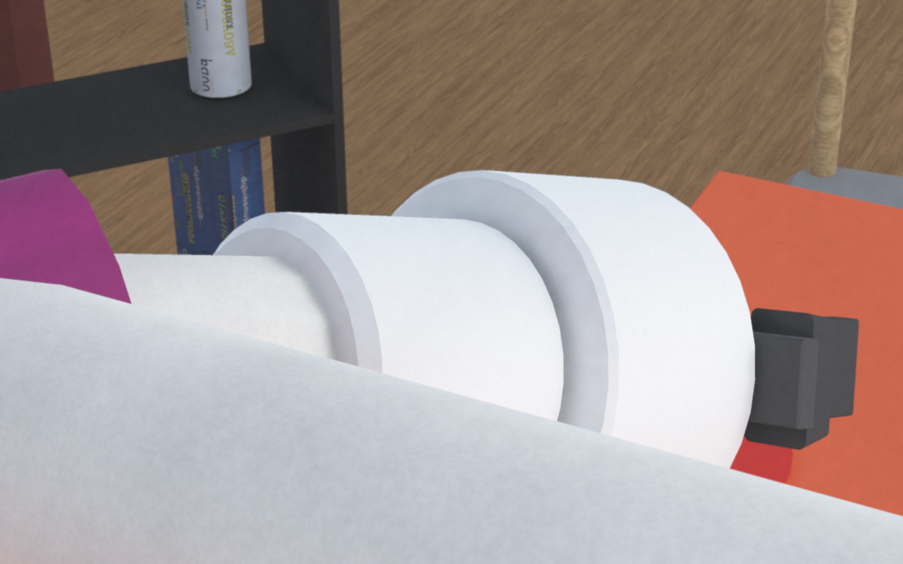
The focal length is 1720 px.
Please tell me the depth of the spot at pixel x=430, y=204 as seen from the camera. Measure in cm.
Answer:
36.2 cm
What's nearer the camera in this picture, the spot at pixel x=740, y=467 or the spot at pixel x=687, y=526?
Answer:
the spot at pixel x=687, y=526
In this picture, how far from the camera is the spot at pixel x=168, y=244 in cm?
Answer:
254.8 cm
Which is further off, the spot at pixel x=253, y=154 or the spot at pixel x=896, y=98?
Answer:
the spot at pixel x=896, y=98
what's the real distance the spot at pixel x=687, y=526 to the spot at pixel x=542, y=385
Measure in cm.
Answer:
15.8 cm
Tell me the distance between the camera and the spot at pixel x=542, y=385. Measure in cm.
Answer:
32.7 cm
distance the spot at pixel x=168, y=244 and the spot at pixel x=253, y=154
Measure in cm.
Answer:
104.9 cm
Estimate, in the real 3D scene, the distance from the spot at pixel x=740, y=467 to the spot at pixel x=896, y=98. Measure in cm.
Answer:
243.8 cm
